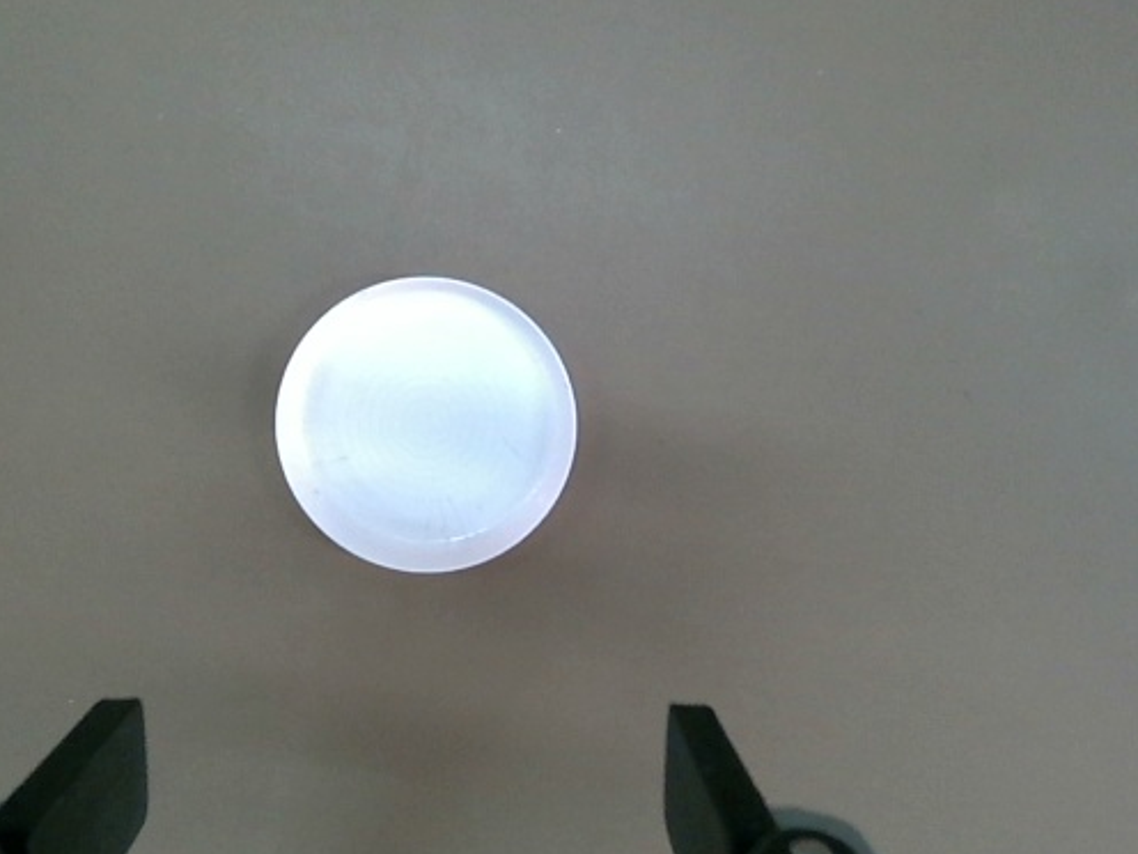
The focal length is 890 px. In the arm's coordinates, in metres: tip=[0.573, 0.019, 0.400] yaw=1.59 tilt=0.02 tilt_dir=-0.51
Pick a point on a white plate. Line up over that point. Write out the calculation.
White plate: at (425, 416)
Spot straight below the gripper: (458, 412)
Error right in the image ≈ -0.021 m
Error up in the image ≈ -0.003 m
Image right, in the arm's axes = (cos(yaw), sin(yaw)) = (cos(1.59), sin(1.59)) = (-0.019, 1.000)
Image up, in the arm's axes = (-sin(yaw), cos(yaw)) = (-1.000, -0.019)
Move = error right * image right + error up * image up = -0.021 * (-0.019, 1.000) + (-0.003) * (-1.000, -0.019) = (0.003, -0.021) m
Target = tip + move = (0.573, 0.019) + (0.003, -0.021) = (0.576, -0.002) m
Length of the move = sqrt(0.003^2 + (-0.021)^2) = 0.021 m
Lined up to begin with (within 0.02 m)? 0.021 >= 0.02, so no
